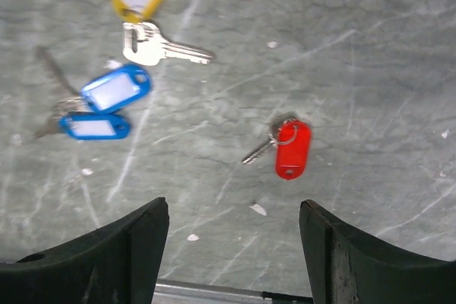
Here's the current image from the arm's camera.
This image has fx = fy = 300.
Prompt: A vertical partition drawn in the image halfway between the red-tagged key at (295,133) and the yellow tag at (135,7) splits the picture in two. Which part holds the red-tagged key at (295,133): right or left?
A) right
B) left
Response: A

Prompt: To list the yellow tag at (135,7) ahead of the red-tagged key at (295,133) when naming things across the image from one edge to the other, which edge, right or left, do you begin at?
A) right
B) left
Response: B

